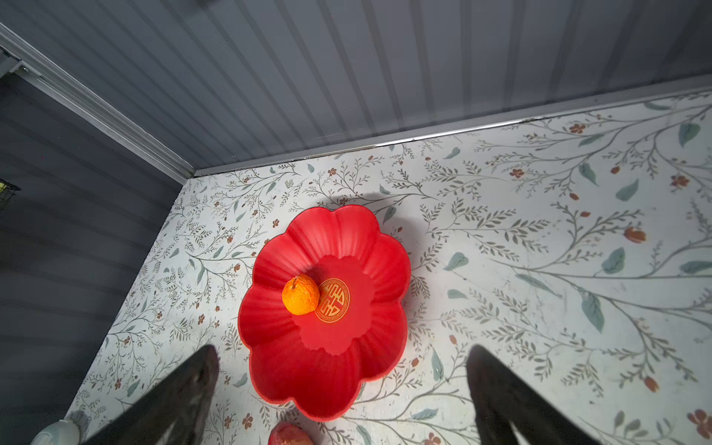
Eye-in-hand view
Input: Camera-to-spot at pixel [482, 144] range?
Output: roughly 391 mm
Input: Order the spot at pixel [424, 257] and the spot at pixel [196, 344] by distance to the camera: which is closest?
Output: the spot at pixel [424, 257]
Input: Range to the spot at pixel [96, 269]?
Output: roughly 561 mm
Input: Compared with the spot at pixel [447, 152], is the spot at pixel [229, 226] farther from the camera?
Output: yes
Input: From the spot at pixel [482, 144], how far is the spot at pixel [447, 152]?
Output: roughly 52 mm
